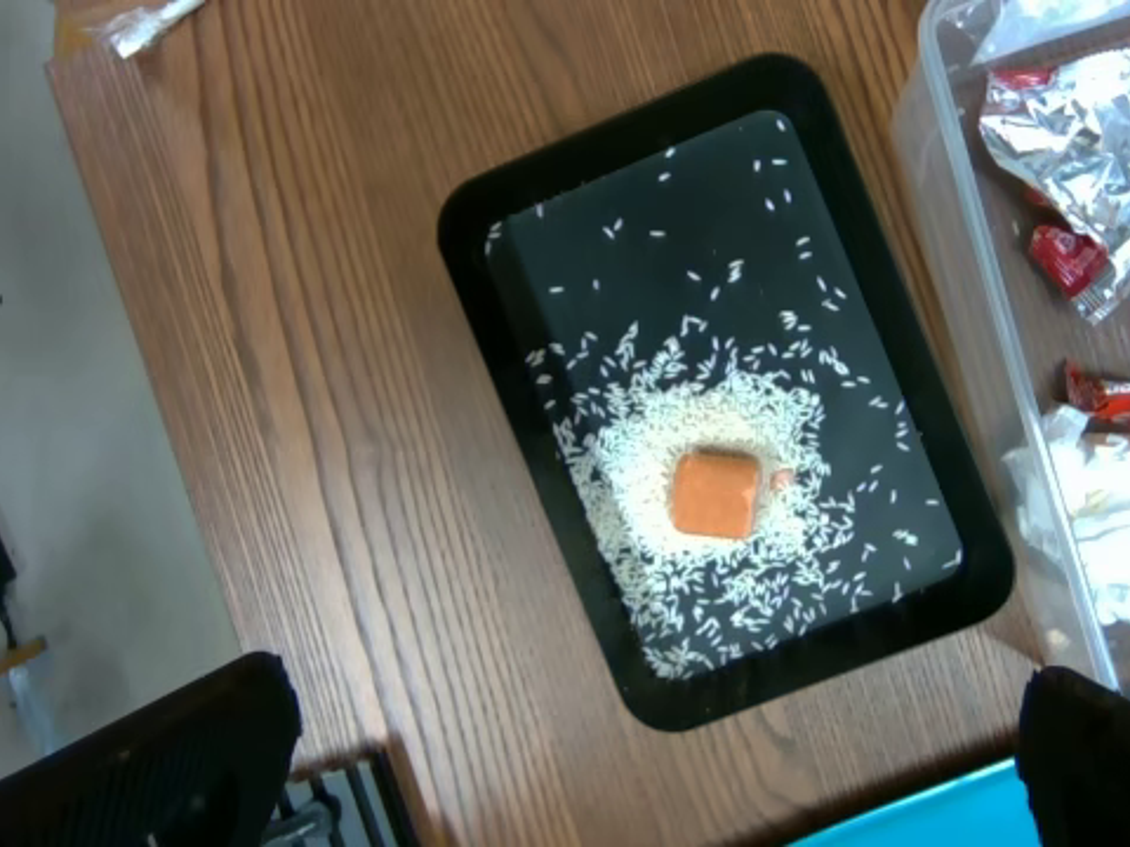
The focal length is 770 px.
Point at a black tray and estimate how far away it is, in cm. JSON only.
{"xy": [768, 83], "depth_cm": 36.6}
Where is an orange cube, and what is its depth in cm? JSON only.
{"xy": [716, 481], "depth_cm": 35.6}
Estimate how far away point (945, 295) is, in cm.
36.2
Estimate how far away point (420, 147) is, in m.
0.39
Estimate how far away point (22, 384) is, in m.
1.28
